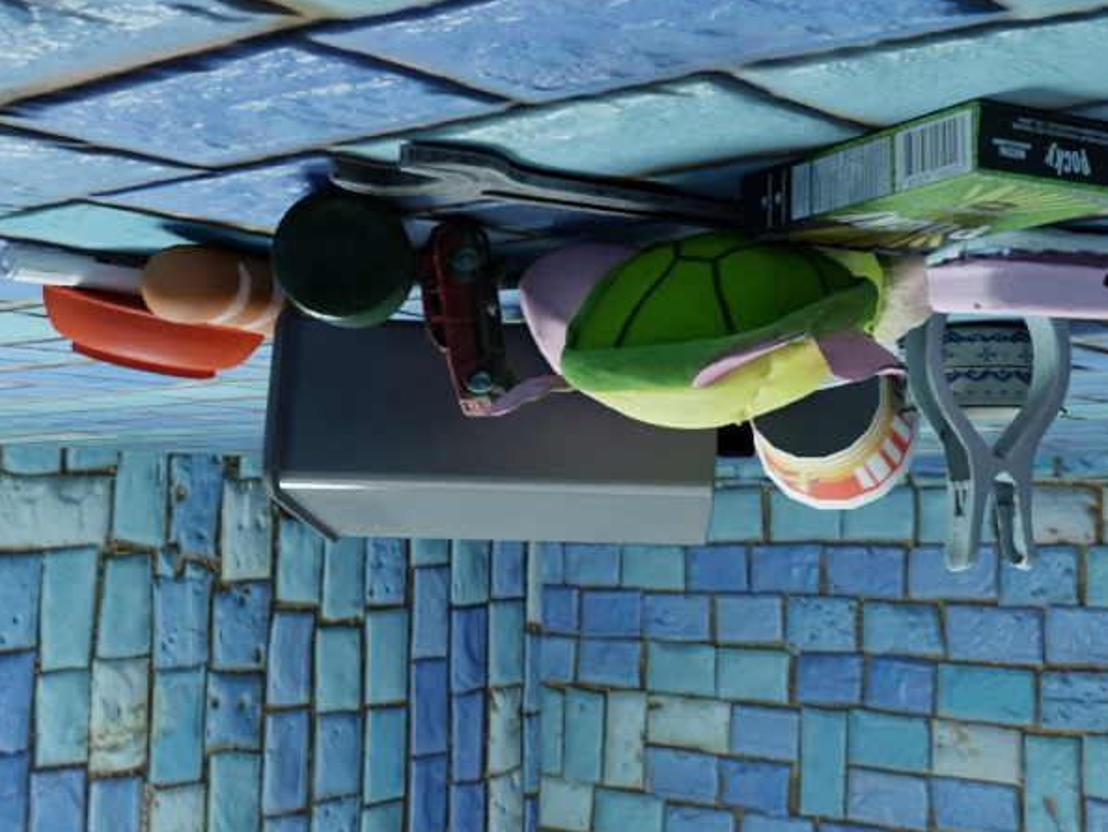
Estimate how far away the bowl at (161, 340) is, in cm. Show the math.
Endpoints: (43, 295), (257, 349)
Real size ≈ 12.0 cm
Apparent size = √((257 − 43)² + (349 − 295)²) = 221 px
Focal length ≈ 1710 px
Depth = focal length × real size ÷ apparent size = 1710 × 12.0 ÷ 221 = 92.9 cm
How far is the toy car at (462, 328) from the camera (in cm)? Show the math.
Endpoints: (448, 216), (481, 416)
Real size ≈ 9.3 cm
Apparent size = √((481 − 448)² + (416 − 216)²) = 203 px
Depth = focal length × real size ÷ apparent size = 1710 × 9.3 ÷ 203 = 78.3 cm
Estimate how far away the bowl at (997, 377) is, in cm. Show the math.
Endpoints: (943, 371), (1068, 371)
Real size ≈ 8.7 cm
Apparent size = 1068 − 943 = 125 px
Depth = focal length × real size ÷ apparent size = 1710 × 8.7 ÷ 125 = 119.0 cm
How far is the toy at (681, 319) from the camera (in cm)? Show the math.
Endpoints: (519, 293), (920, 324)
Real size ≈ 17.5 cm
Apparent size = √((920 − 519)² + (324 − 293)²) = 402 px
Depth = focal length × real size ÷ apparent size = 1710 × 17.5 ÷ 402 = 74.4 cm
